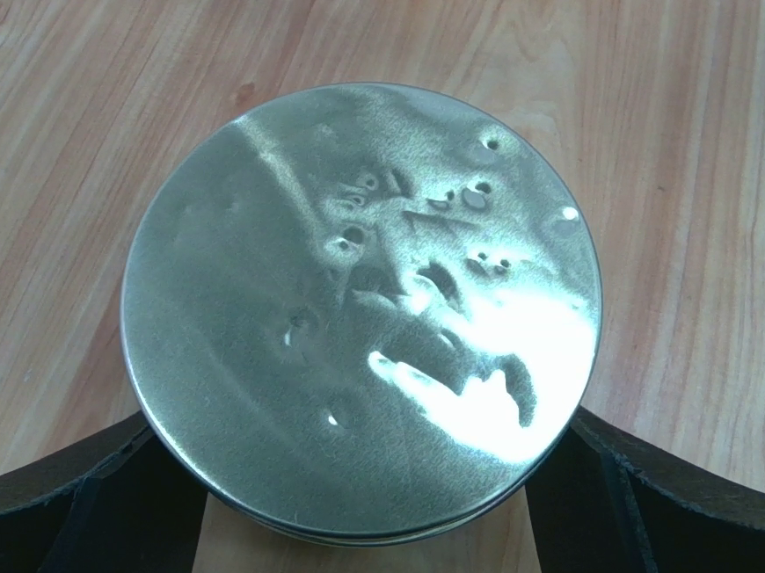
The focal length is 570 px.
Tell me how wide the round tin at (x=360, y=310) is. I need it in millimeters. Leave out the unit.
80
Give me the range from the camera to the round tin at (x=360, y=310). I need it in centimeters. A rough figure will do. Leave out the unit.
9
